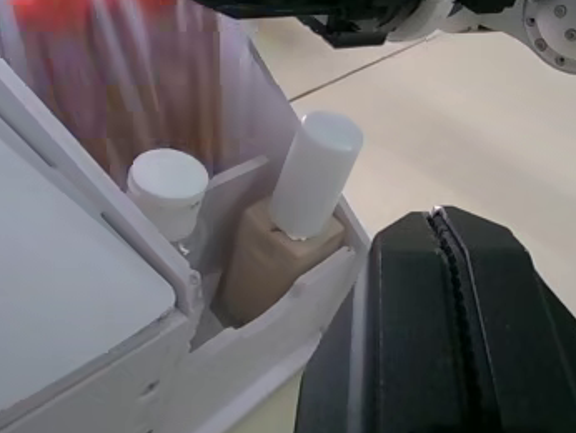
Given point 64,172 and point 323,32, the farther one from the lens is point 323,32.
Taking depth into account, point 531,24 and point 243,418 are 217 millimetres apart.
The z-distance from the camera to point 235,382 is 249 millimetres.
Point 102,382 sits 149 millimetres from the camera.
Comparing point 144,430 and point 531,24, the smaller distance from the camera belongs to point 144,430.
Looking through the camera, point 243,418 is about 272 millimetres away.
